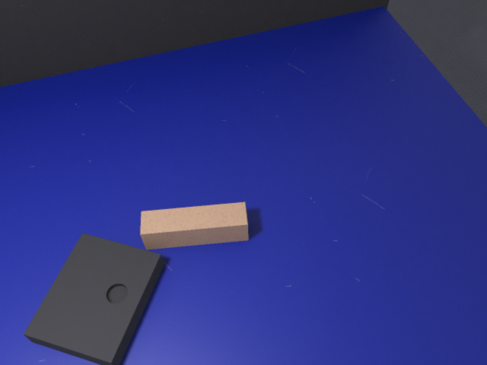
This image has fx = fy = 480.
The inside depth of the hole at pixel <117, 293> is 0.8 centimeters.
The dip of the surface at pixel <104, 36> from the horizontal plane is 90°.
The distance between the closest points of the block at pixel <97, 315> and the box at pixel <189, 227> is 1.3 centimeters.
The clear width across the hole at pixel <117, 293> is 2.9 centimeters.
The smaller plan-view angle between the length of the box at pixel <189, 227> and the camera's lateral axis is 5°.
